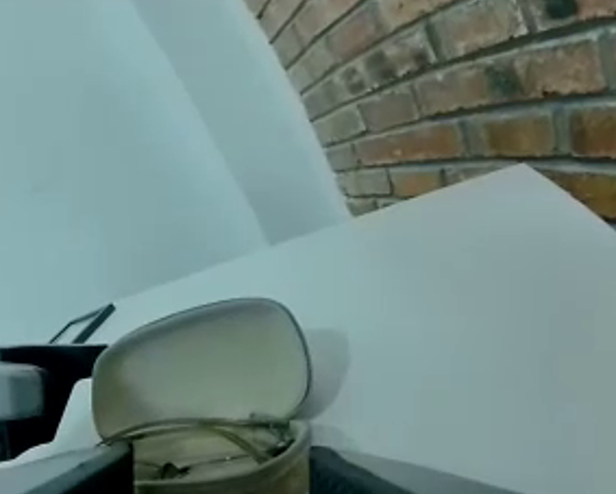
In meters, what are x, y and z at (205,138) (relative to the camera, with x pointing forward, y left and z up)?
(0.649, 0.202, 0.230)

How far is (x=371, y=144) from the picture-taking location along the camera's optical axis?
57.4 cm

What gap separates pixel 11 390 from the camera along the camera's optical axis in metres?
0.11

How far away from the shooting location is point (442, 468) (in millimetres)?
122

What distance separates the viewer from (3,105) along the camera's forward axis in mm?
511

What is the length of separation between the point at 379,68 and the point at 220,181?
1.323 ft

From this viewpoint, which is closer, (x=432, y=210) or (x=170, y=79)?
(x=432, y=210)

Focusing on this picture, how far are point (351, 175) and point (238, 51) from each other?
1.112ft

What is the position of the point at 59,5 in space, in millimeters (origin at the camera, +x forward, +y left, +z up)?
(539, 524, 595)

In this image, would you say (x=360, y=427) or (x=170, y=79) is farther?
(x=170, y=79)

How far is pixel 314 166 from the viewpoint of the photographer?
0.72 metres

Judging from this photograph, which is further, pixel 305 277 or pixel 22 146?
pixel 22 146

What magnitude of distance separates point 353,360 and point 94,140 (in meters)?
0.71

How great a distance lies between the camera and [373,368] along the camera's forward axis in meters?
0.19

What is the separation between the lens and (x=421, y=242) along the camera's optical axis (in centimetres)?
30.6

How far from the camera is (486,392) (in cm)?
14.8

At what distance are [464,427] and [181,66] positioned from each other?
70.1 cm
